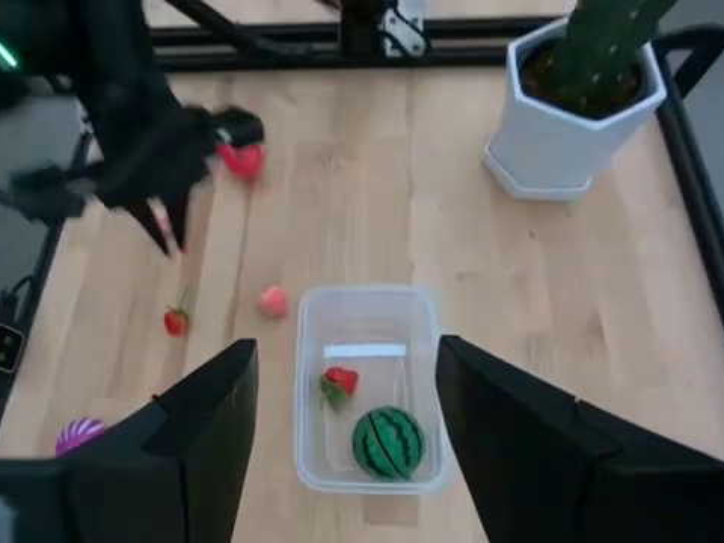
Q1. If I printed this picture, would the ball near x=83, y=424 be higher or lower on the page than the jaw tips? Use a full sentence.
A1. The ball near x=83, y=424 is lower in the picture.

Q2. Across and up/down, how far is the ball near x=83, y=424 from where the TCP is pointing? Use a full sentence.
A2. To face the ball near x=83, y=424 head-on, the hand should translate 209 mm to the left and 230 mm down.

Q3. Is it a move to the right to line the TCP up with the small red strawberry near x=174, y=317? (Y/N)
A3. N

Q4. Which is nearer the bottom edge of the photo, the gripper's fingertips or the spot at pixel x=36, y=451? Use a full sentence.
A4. The spot at pixel x=36, y=451 is closer to the bottom edge than the gripper's fingertips.

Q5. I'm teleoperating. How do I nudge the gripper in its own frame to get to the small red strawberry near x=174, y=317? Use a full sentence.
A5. You'd move 141 mm to the left, 166 mm down and 367 mm forward.

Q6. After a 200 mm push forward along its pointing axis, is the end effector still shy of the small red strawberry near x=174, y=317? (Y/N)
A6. Y

